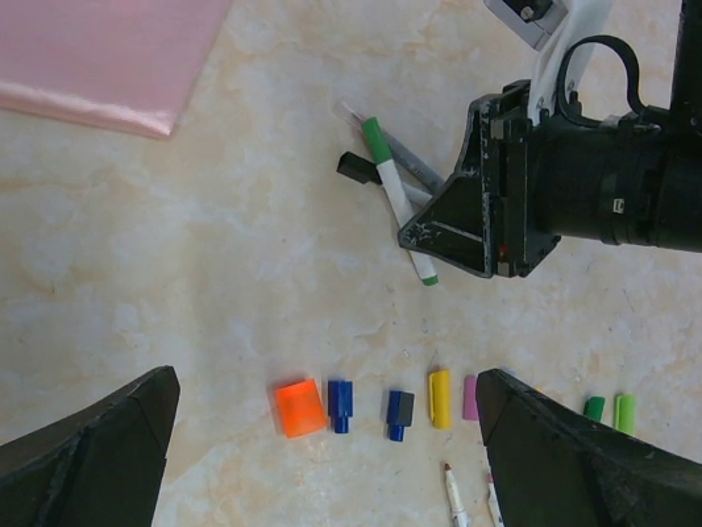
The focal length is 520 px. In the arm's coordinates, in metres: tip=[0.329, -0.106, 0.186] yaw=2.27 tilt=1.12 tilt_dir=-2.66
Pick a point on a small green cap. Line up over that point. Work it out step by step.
Small green cap: at (595, 405)
Spot straight below the gripper: (218, 403)
Gap right in the image ≈ 0.307 m
Gap up in the image ≈ 0.001 m
Image right, in the arm's axes = (cos(yaw), sin(yaw)) = (cos(2.27), sin(2.27)) = (-0.644, 0.765)
Image up, in the arm's axes = (-sin(yaw), cos(yaw)) = (-0.765, -0.644)
Move = gap right · image right + gap up · image up = 0.307 · (-0.644, 0.765) + 0.001 · (-0.765, -0.644) = (-0.198, 0.234) m
Target = tip + move = (0.329, -0.106) + (-0.198, 0.234) = (0.131, 0.128) m
Distance to move = √((-0.198)² + 0.234²) = 0.307 m
Lined up to begin with (within 0.02 m)? 0.307 ≥ 0.02, so no
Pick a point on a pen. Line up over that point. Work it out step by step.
Pen: at (460, 517)
Spot straight below the gripper: (218, 403)
Gap right in the image ≈ 0.170 m
Gap up in the image ≈ -0.076 m
Image right, in the arm's axes = (cos(yaw), sin(yaw)) = (cos(2.27), sin(2.27)) = (-0.644, 0.765)
Image up, in the arm's axes = (-sin(yaw), cos(yaw)) = (-0.765, -0.644)
Move = gap right · image right + gap up · image up = 0.170 · (-0.644, 0.765) + (-0.076) · (-0.765, -0.644) = (-0.051, 0.179) m
Target = tip + move = (0.329, -0.106) + (-0.051, 0.179) = (0.278, 0.073) m
Distance to move = √((-0.051)² + 0.179²) = 0.186 m
Lined up to begin with (within 0.02 m)? 0.186 ≥ 0.02, so no
